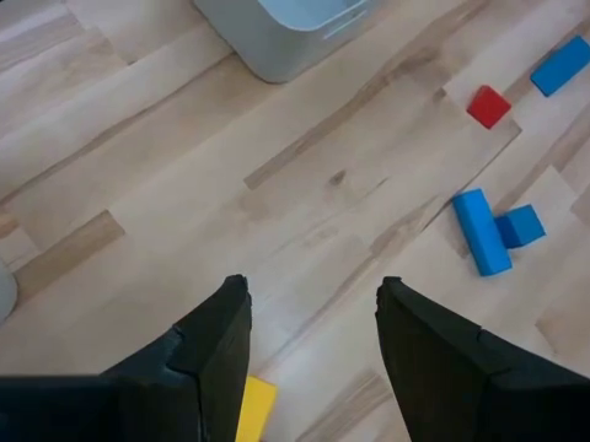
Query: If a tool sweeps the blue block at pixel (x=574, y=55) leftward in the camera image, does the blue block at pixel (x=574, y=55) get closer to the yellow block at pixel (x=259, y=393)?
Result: yes
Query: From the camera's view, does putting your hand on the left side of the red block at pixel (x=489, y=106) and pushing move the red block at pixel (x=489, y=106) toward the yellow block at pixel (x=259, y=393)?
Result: no
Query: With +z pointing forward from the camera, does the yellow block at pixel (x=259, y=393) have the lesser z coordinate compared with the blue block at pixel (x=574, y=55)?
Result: yes
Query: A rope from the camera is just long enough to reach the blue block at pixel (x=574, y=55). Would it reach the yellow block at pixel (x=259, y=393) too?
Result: yes
